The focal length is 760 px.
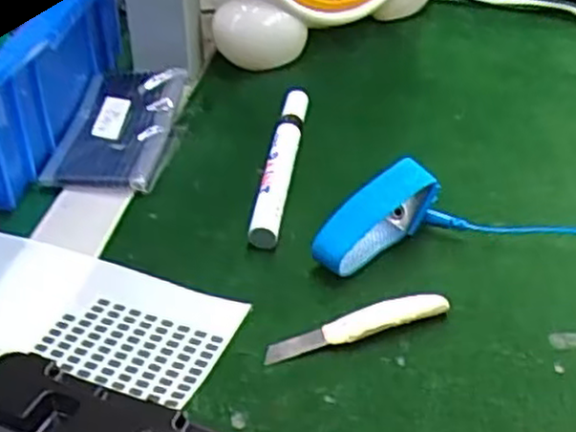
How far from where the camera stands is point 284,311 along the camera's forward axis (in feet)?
1.165

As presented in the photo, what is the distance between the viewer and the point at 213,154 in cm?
44.9

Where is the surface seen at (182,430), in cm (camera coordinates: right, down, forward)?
(-4.0, 8.2, 29.1)

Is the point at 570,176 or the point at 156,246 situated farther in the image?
the point at 570,176

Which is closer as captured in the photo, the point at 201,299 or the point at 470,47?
the point at 201,299

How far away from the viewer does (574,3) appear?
59.8 centimetres

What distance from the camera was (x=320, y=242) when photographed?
0.364 metres

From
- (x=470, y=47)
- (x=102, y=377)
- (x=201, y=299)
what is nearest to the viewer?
(x=102, y=377)

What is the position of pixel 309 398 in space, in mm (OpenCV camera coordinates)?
(9, 75, 313)

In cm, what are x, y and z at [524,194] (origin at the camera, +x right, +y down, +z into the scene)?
(13.5, -1.2, 42.8)

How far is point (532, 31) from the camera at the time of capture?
579mm

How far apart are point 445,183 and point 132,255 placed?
178mm

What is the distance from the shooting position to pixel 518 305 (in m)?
0.356

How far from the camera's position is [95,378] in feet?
1.052

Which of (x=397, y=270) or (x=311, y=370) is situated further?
(x=397, y=270)

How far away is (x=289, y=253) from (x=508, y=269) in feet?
0.361

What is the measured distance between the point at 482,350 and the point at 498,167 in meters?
0.147

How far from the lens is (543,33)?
574 mm

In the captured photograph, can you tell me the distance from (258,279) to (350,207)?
0.187 feet

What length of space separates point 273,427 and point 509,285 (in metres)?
0.140

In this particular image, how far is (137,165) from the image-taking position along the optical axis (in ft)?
1.398

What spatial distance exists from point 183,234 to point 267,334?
83 millimetres

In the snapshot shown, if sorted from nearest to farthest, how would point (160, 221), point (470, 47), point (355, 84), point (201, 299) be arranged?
point (201, 299) → point (160, 221) → point (355, 84) → point (470, 47)
